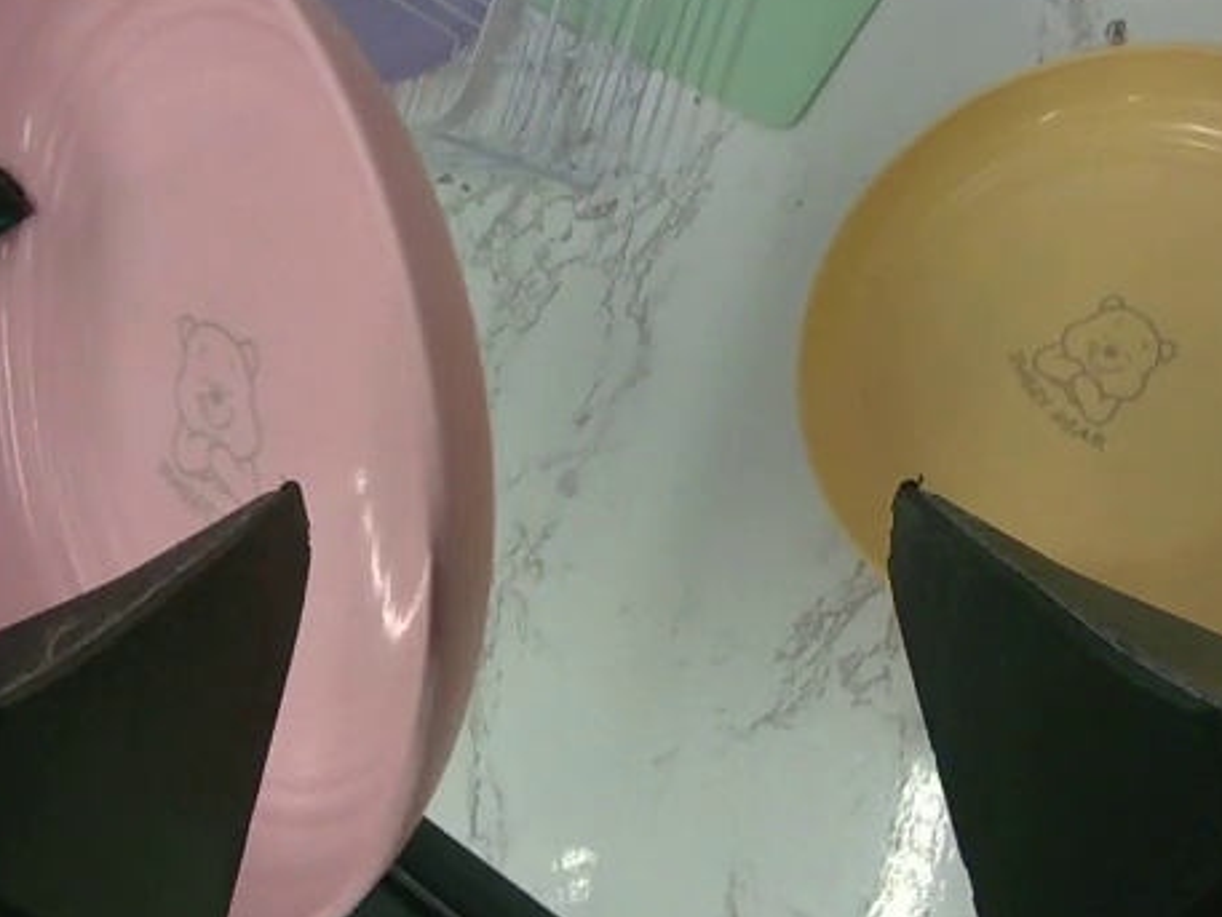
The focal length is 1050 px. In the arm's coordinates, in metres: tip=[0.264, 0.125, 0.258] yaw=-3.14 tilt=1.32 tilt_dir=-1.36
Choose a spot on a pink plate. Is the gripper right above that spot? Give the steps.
Pink plate: pixel (225, 311)
Where the gripper would land: (1079, 659)
Error right in the image ≈ -0.088 m
Error up in the image ≈ 0.054 m
Image right, in the arm's axes = (cos(yaw), sin(yaw)) = (cos(-3.14), sin(-3.14)) = (-1.000, -0.002)
Image up, in the arm's axes = (-sin(yaw), cos(yaw)) = (0.002, -1.000)
Move = error right × image right + error up × image up = -0.088 × (-1.000, -0.002) + 0.054 × (0.002, -1.000) = (0.088, -0.054) m
Target = tip + move = (0.264, 0.125) + (0.088, -0.054) = (0.352, 0.071) m
Length of the move = √(0.088² + (-0.054)²) = 0.103 m
Lined up (within 0.02 m)? 0.103 ≥ 0.02, so no
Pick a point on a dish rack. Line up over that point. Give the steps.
Dish rack: pixel (546, 92)
Where the gripper would land: (1079, 659)
Error right in the image ≈ -0.221 m
Error up in the image ≈ 0.311 m
Image right, in the arm's axes = (cos(yaw), sin(yaw)) = (cos(-3.14), sin(-3.14)) = (-1.000, -0.002)
Image up, in the arm's axes = (-sin(yaw), cos(yaw)) = (0.002, -1.000)
Move = error right × image right + error up × image up = -0.221 × (-1.000, -0.002) + 0.311 × (0.002, -1.000) = (0.222, -0.311) m
Target = tip + move = (0.264, 0.125) + (0.222, -0.311) = (0.486, -0.186) m
Length of the move = √(0.222² + (-0.311)²) = 0.382 m
Lined up already (within 0.02 m)? 0.382 ≥ 0.02, so no
